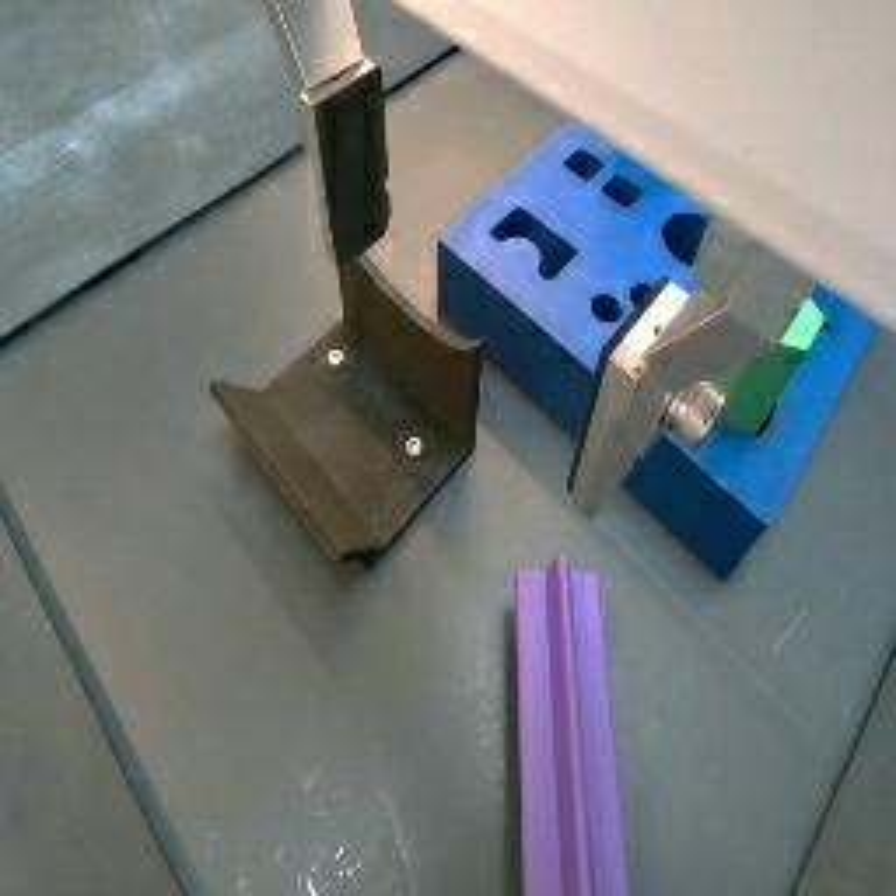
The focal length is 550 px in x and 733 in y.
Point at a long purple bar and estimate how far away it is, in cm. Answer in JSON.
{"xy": [575, 845], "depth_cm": 21.6}
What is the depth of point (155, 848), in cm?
23.9
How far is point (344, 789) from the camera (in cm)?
26.0
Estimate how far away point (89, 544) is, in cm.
31.4
